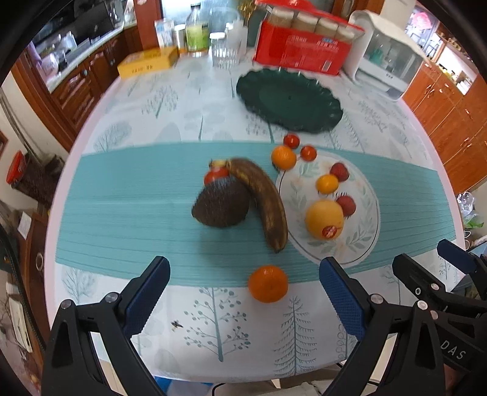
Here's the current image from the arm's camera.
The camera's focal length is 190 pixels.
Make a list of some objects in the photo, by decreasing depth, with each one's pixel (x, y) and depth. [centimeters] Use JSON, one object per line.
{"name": "clear drinking glass", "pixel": [225, 54], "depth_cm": 37.9}
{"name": "yellow box", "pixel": [147, 61], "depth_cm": 37.4}
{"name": "dark green scalloped tray", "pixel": [293, 101], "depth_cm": 35.9}
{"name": "red tomato", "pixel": [291, 140], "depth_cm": 29.3}
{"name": "red tomato", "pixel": [308, 153], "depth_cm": 28.7}
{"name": "white round plate", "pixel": [296, 187], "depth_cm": 28.4}
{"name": "red lychee", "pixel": [338, 169], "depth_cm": 27.4}
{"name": "orange fruit", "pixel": [282, 157], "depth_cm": 26.6}
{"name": "orange fruit", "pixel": [327, 184], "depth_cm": 26.2}
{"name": "red tomato", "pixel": [215, 173], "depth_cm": 25.2}
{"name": "red lychee", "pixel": [348, 206], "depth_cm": 25.0}
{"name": "brown banana", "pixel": [270, 204], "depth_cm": 23.5}
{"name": "orange fruit", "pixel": [324, 219], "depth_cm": 21.9}
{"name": "dark avocado", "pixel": [224, 202], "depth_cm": 20.7}
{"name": "orange fruit", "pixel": [268, 284], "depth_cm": 19.6}

